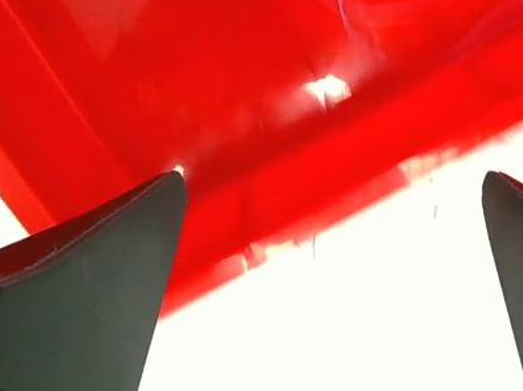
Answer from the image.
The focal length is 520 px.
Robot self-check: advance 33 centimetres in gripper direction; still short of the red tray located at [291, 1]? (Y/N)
N
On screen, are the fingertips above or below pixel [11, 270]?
above
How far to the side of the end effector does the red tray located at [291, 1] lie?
2.4 centimetres left
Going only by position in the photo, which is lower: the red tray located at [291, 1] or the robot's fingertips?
the robot's fingertips
